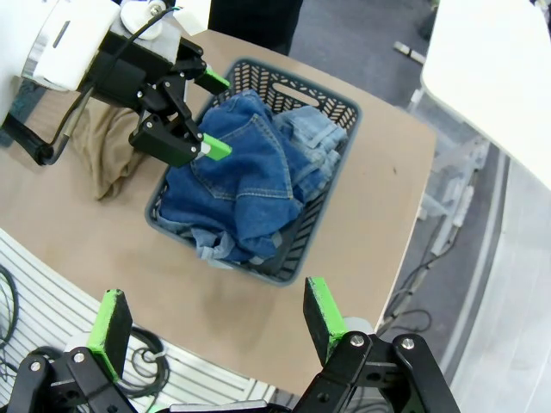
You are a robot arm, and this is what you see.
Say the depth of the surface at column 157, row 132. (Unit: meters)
That's 0.246 meters.
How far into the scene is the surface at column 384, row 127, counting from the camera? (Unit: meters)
The camera is 0.588 meters from the surface at column 384, row 127.
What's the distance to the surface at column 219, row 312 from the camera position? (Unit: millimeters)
497 millimeters from the camera.
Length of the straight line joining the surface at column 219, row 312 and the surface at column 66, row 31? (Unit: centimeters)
roughly 45.3 centimeters
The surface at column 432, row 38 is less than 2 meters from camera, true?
Yes
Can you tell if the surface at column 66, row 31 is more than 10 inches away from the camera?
No
